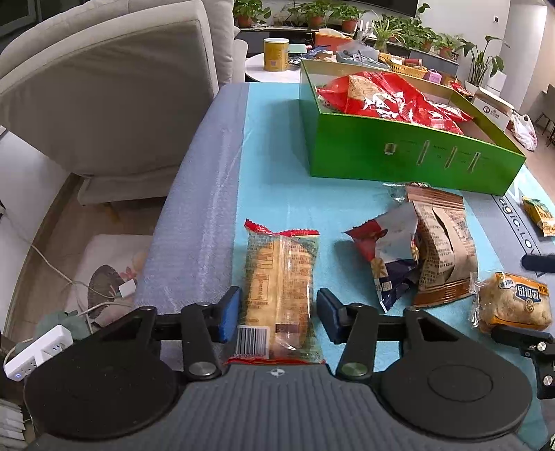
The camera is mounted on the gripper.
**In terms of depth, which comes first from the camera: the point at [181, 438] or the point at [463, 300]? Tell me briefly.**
The point at [181, 438] is nearer.

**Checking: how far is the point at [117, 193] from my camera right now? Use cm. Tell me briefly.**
Estimated at 71.5 centimeters.

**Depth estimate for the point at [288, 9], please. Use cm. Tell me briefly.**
It's about 165.1 centimeters away.

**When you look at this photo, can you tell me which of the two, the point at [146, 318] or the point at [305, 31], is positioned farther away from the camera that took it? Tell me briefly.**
The point at [305, 31] is the farther one.

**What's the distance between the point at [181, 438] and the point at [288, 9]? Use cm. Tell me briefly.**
approx 256.7 centimeters

